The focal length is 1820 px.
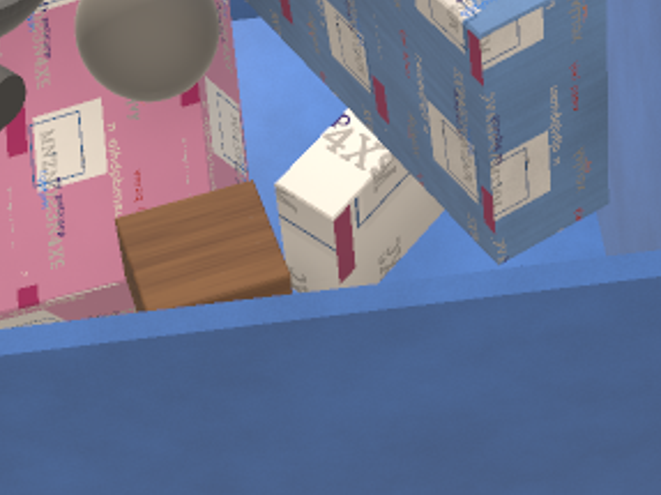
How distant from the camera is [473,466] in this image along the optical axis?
535 millimetres

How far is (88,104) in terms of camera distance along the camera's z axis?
0.63m

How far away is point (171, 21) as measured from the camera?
0.58m

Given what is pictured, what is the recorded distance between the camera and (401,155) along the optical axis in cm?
57.2
